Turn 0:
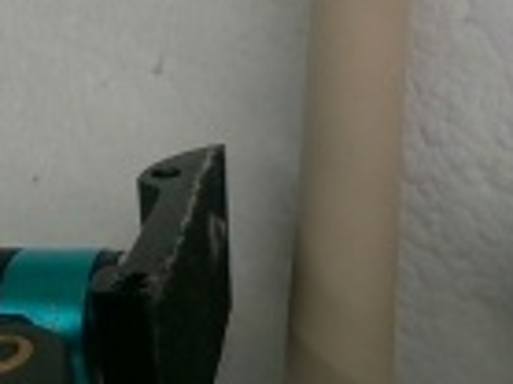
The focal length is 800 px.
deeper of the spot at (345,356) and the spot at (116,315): the spot at (345,356)
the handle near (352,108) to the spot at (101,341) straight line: 2 inches
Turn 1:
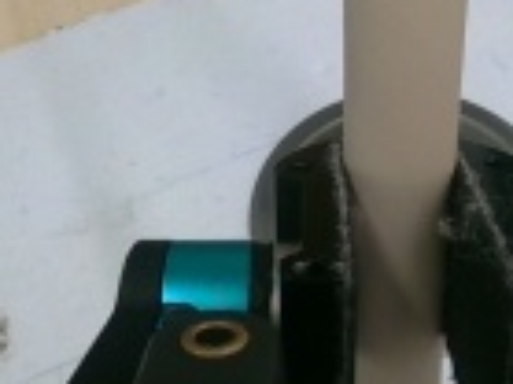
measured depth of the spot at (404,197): 4 inches
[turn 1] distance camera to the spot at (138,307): 3 inches
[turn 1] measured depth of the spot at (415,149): 4 inches
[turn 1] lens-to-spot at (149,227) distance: 16 inches
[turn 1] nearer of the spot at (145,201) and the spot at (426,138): the spot at (426,138)
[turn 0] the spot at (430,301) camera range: 4 inches
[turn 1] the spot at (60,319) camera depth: 15 inches
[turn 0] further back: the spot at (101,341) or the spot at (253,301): the spot at (253,301)
